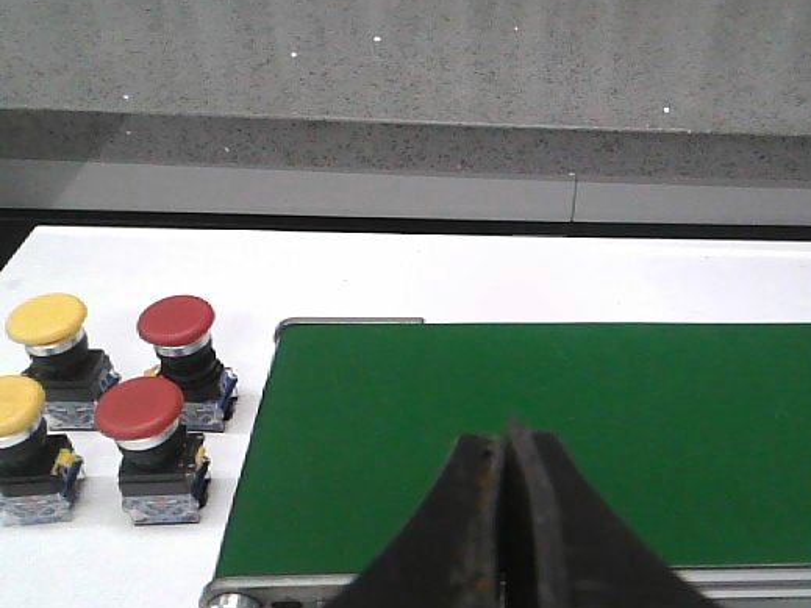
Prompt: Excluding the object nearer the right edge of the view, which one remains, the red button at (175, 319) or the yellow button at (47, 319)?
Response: The yellow button

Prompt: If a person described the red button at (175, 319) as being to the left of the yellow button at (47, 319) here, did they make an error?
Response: Yes

